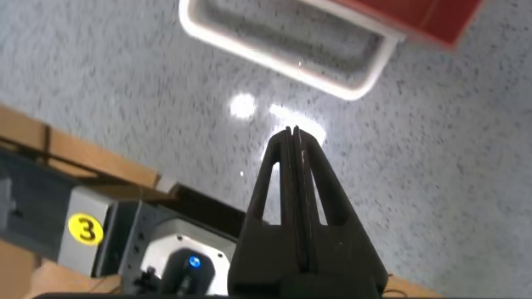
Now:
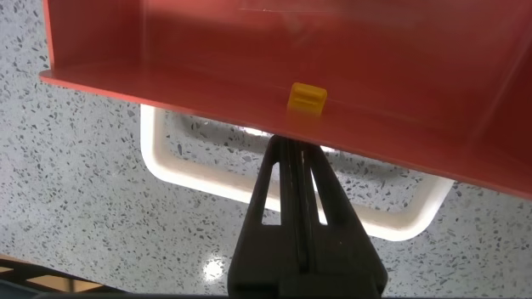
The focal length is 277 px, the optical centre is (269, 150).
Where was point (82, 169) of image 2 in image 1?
[115, 40]
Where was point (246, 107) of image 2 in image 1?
out of view
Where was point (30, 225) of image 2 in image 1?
[58, 89]
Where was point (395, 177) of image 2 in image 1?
[356, 72]
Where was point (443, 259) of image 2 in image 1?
[382, 147]
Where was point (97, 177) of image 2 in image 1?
[126, 48]
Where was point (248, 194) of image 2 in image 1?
[250, 50]
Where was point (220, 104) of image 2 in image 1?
out of view
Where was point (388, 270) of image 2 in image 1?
[342, 154]
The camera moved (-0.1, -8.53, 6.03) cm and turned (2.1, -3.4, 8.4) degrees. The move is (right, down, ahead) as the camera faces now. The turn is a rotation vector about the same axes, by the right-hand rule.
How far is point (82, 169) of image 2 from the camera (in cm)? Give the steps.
Match in image 1: (115, 40)
Lens distortion: small
Without the rotation = (115, 40) rotated by (-2.1, 3.4, -8.4) degrees = (125, 76)
Parallax in y = 76 - 169 = -93 px
Pixels from centre = 76 - 150 = -74 px
Depth = (focal length × move down - pixels from centre × move ahead) / parallax = (277 × (-8.53) - (-74) × 6.03) / (-93) = (-2362.81 - (-446.22)) / (-93) = -1916.59 / (-93) = 20.6 cm
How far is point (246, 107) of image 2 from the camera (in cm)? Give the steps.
Match in image 1: out of view, so can't triangulate
Depth ≈ 11.0 cm
